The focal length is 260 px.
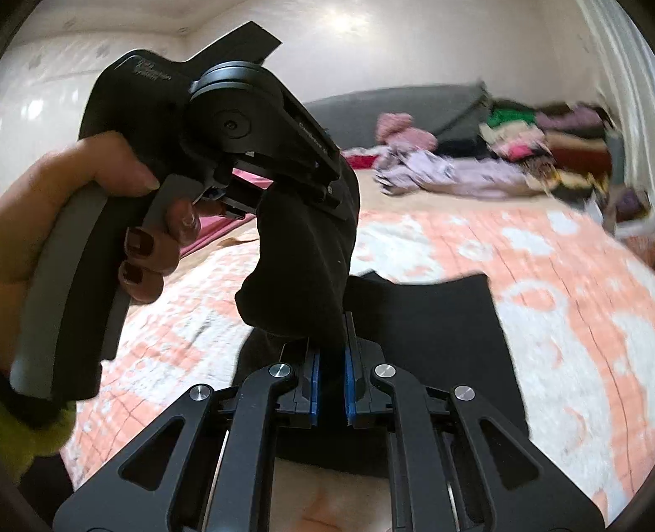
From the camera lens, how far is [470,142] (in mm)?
1431

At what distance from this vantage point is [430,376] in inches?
7.51

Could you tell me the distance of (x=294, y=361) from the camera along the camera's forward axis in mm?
88

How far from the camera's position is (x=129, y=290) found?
2.79 inches

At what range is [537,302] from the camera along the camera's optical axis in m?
0.24

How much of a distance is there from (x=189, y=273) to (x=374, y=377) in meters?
0.57

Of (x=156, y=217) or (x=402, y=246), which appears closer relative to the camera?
(x=156, y=217)

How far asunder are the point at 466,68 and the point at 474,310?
2.23 m

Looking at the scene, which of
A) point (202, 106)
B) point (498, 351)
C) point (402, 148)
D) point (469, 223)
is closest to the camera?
point (202, 106)

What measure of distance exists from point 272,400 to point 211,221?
0.80 meters

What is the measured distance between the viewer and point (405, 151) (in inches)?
39.05

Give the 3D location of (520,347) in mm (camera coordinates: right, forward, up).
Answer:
(195, 196, -85)

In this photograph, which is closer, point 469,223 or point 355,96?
point 469,223

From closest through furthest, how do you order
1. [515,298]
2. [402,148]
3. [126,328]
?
[515,298] < [126,328] < [402,148]

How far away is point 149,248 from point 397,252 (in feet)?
1.31

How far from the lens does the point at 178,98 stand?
6.0 centimetres

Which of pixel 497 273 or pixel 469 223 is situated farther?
pixel 469 223

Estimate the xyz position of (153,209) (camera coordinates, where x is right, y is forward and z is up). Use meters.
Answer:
(-0.067, 0.080, 0.021)

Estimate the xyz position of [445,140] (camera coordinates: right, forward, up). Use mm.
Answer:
(838, 1529, 887)

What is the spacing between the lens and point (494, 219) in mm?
495

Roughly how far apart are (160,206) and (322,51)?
2490mm

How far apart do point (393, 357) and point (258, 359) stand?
13.2 cm

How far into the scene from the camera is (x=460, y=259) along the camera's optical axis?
1.216ft
